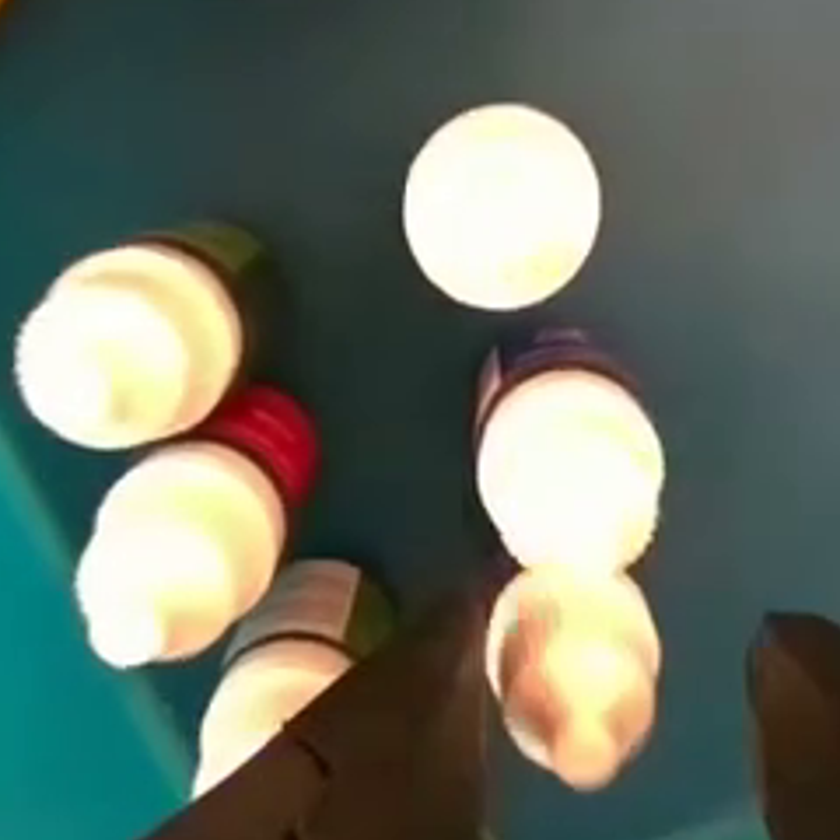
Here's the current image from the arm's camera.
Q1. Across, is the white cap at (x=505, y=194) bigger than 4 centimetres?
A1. No

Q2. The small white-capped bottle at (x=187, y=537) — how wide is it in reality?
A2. A gripper closing on the small white-capped bottle at (x=187, y=537) needs an opening of about 1.7 centimetres.

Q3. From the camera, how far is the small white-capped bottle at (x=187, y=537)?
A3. Seen from the camera, the small white-capped bottle at (x=187, y=537) lies at a depth of 10.2 centimetres.

